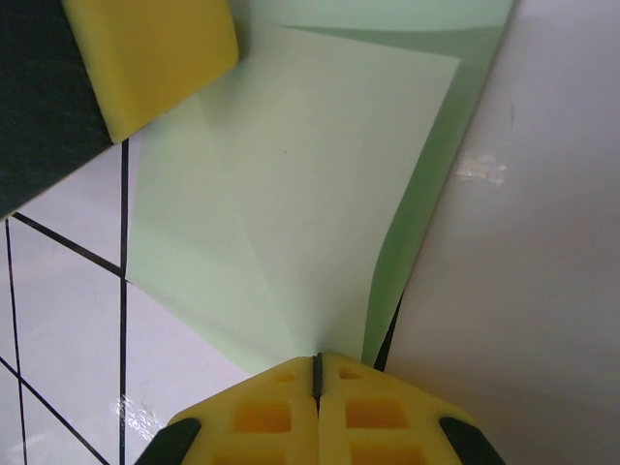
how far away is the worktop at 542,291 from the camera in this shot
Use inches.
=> 2.7
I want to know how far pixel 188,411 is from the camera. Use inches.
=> 2.6
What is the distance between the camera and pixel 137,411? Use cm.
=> 15.3
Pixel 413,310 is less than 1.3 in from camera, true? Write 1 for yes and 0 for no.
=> 0
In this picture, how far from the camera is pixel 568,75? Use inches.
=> 2.4
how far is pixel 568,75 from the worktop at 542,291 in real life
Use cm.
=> 3.7
